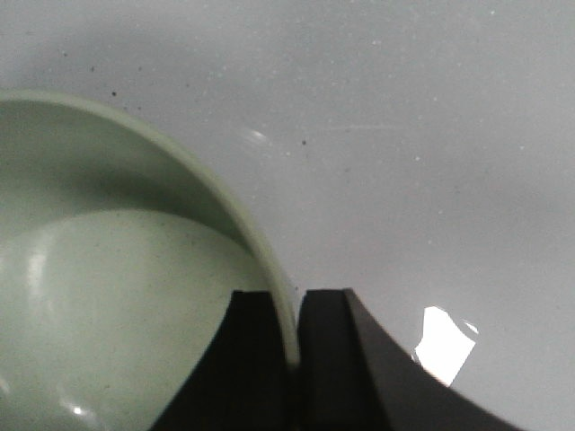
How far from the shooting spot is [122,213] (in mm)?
157

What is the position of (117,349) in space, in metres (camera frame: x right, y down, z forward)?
(-0.058, 0.051, 0.156)

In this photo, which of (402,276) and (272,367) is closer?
(272,367)

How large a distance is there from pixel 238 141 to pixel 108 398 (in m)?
0.10

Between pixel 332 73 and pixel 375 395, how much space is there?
0.11 metres

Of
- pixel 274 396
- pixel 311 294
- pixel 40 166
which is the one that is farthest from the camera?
pixel 40 166

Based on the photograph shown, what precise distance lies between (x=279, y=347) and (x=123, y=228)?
0.09 m

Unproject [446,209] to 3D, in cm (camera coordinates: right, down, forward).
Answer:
(5.5, 0.2, 15.0)

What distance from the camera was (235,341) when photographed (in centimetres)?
9.0

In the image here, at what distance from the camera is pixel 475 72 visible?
143 mm

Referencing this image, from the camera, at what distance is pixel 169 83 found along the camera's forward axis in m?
0.16

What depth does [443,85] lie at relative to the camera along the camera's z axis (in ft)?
0.47

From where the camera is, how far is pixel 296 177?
15.5cm

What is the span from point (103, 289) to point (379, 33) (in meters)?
0.13

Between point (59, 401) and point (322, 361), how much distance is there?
11.3 cm

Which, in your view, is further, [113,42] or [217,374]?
[113,42]

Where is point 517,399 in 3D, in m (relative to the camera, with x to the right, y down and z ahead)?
(0.080, 0.067, 0.154)

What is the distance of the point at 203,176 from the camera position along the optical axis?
0.510 feet

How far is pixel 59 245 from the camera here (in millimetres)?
157

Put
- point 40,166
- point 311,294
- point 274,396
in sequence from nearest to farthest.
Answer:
point 274,396
point 311,294
point 40,166

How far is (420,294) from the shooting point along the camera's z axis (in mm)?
155

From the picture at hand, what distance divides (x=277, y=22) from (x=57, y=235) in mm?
106

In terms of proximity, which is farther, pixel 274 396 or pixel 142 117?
pixel 142 117
